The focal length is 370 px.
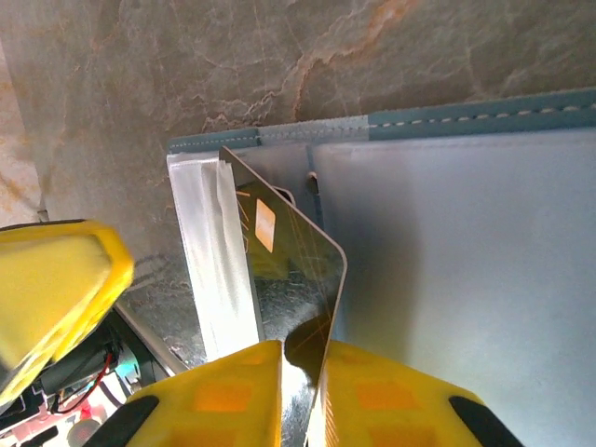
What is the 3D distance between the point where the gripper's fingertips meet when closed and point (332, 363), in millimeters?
19

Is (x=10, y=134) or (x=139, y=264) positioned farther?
(x=10, y=134)

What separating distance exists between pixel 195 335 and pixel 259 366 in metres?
0.138

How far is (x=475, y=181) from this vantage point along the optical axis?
0.222 feet

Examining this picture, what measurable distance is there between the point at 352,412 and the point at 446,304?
0.033m

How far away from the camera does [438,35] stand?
6.8 cm

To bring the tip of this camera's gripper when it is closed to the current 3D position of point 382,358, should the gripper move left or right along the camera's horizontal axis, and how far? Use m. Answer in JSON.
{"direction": "right", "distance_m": 0.017}

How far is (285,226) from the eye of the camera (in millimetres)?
85

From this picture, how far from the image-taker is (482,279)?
72 millimetres

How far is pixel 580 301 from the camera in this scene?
61 millimetres

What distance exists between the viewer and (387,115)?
80mm

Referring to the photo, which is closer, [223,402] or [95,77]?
[223,402]

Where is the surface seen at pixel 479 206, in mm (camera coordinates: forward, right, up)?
(68, 33, 3)

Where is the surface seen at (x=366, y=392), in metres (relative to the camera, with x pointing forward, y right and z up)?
(0.067, 0.012, -0.032)

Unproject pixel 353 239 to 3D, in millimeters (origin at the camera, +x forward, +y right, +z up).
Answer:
(92, 13, -5)

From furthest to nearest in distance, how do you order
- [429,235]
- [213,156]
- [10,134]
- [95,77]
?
[10,134], [95,77], [213,156], [429,235]

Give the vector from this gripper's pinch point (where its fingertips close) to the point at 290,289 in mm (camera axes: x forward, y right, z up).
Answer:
(-4, -3, 18)

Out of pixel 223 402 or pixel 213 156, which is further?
pixel 213 156

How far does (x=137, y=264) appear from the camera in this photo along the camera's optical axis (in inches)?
9.67

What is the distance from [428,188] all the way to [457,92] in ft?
0.062

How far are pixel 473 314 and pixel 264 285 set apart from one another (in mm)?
52

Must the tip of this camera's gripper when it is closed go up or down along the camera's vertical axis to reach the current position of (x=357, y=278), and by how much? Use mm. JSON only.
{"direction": "up", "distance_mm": 20}

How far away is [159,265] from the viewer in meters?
0.214

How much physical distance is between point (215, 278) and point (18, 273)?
64 millimetres

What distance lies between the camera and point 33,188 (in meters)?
0.544

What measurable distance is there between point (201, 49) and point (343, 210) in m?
0.080

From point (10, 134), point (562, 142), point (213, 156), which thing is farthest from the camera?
point (10, 134)
